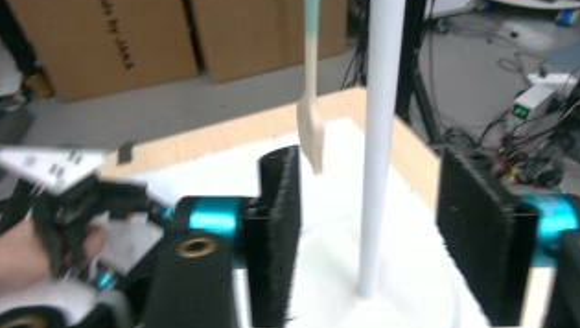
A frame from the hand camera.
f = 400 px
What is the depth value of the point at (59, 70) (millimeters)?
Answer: Approx. 1865 mm.
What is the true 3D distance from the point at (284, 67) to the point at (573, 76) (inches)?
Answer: Approx. 56.3 in.
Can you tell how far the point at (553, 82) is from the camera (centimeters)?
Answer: Approx. 180.3 cm.
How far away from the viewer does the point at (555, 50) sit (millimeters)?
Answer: Approx. 2102 mm.
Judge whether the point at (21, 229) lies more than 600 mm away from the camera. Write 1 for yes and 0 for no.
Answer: 0
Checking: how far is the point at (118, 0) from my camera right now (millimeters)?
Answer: Approx. 1745 mm.
